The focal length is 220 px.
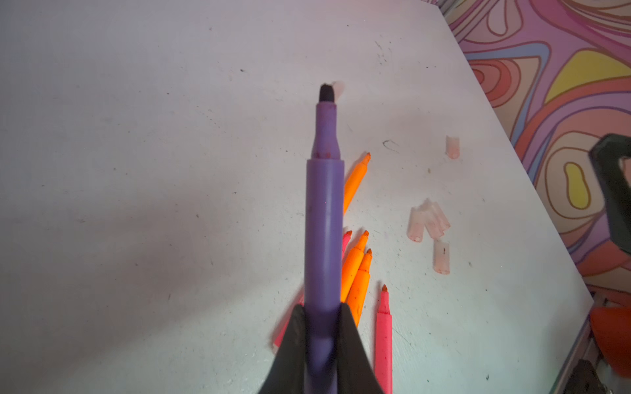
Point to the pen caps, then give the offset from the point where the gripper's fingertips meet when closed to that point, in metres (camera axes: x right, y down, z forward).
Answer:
(416,227), offset (0.126, -0.011, 0.187)

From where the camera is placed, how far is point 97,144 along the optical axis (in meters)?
0.171

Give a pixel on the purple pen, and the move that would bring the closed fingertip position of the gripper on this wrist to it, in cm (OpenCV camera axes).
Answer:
(324,218), offset (0.3, -4.3, -1.5)

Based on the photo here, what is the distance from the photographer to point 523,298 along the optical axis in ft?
1.115

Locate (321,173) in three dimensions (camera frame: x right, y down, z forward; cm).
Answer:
(0.1, -0.7, 7.8)

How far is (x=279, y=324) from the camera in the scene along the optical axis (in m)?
0.187

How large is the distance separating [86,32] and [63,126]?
8.9 cm

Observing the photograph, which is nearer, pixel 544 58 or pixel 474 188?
pixel 474 188

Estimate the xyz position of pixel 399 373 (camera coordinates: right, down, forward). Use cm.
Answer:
(8.1, 16.7, 21.9)

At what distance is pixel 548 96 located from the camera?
1.564 feet

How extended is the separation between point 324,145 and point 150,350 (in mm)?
177

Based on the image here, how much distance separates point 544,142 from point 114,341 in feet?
2.485

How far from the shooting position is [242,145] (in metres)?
0.222

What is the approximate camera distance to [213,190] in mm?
197

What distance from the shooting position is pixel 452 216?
1.076 ft

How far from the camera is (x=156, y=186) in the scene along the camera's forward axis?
180 millimetres

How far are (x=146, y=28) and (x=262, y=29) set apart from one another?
0.414 feet

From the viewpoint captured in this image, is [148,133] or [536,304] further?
[536,304]

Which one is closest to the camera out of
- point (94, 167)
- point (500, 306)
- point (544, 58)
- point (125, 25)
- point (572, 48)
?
point (94, 167)
